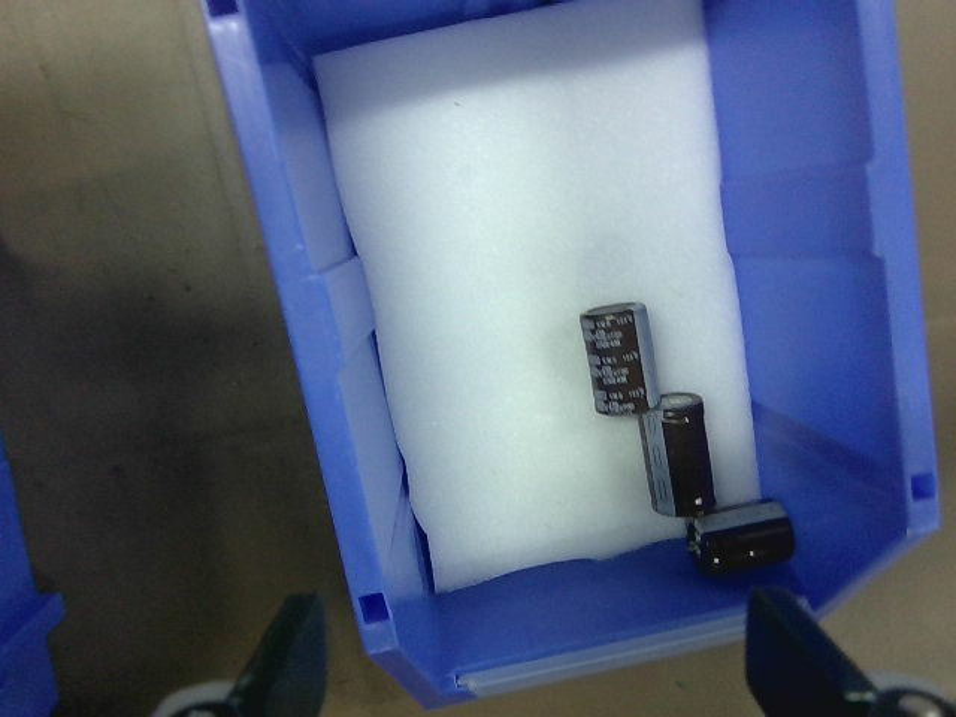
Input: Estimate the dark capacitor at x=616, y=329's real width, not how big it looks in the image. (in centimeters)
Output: Roughly 2.8 centimeters.
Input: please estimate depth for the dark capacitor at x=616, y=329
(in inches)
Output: Roughly 11.8 inches.
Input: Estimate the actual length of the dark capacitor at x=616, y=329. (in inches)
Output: Roughly 2.0 inches.
